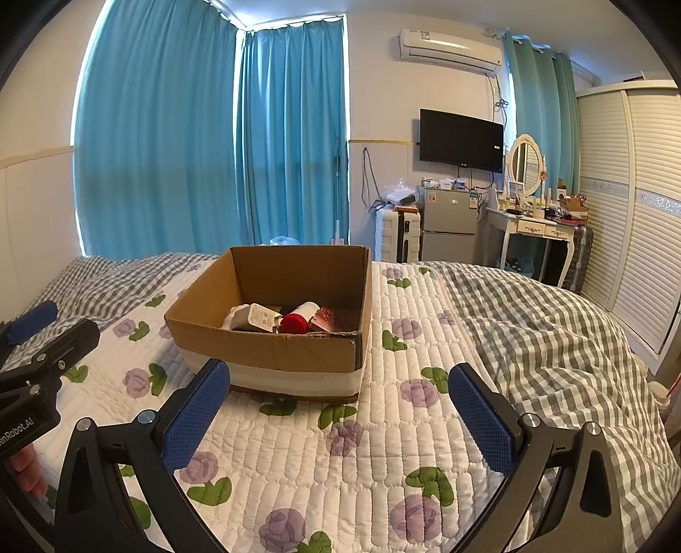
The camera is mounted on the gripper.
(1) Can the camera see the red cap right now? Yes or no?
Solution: yes
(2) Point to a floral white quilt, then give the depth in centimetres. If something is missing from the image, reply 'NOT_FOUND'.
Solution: (x=341, y=460), 21.3 centimeters
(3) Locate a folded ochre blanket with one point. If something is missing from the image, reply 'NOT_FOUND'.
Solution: NOT_FOUND
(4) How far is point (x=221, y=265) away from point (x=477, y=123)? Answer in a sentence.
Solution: I get 216.2 centimeters.
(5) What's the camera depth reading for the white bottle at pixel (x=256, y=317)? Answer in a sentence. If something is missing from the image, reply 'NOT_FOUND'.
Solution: I'd say 30.9 centimeters.
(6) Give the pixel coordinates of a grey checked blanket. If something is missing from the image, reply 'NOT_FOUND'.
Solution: (x=545, y=340)
